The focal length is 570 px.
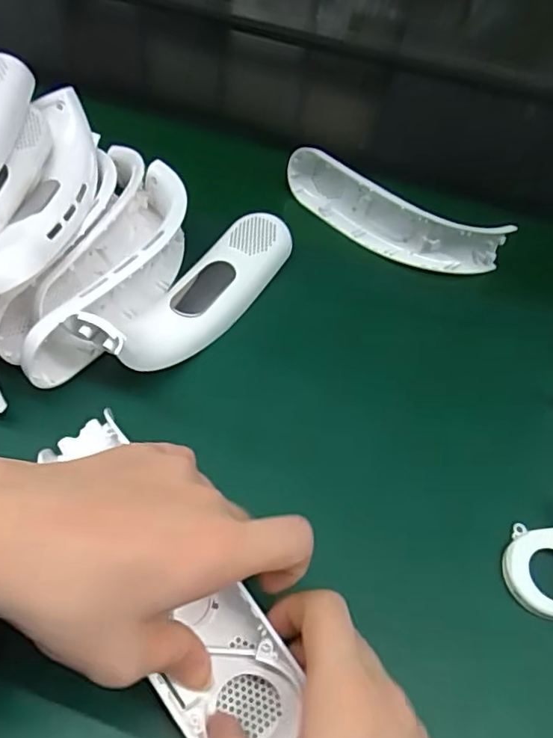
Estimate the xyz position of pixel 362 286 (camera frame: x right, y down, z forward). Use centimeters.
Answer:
(6.8, -6.5, 44.5)

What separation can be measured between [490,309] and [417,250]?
3.14 inches

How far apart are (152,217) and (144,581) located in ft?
1.086

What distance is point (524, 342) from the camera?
0.417 m

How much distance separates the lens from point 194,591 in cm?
22.0

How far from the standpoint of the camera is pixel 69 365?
368 millimetres

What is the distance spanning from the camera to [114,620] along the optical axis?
0.673 feet

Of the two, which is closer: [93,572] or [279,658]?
[93,572]

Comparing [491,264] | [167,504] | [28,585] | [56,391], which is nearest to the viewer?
[28,585]

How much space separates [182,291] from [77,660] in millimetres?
247

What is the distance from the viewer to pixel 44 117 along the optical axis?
1.387 feet

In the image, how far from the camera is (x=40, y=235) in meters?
0.346

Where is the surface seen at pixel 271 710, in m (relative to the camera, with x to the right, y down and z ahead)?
(-0.002, 0.151, 0.261)

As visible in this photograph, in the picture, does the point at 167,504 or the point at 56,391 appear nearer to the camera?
the point at 167,504

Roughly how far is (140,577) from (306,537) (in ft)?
0.234

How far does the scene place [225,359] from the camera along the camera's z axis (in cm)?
39.5

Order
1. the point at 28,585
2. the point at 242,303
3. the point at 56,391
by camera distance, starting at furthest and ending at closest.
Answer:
the point at 242,303, the point at 56,391, the point at 28,585

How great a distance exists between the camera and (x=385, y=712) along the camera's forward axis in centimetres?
21.2

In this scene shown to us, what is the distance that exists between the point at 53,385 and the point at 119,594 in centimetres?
18.6

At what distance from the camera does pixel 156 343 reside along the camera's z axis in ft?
1.194

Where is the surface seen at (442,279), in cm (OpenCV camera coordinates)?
(13.7, -7.4, 46.1)

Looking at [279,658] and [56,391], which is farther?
[56,391]

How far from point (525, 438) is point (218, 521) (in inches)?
9.42
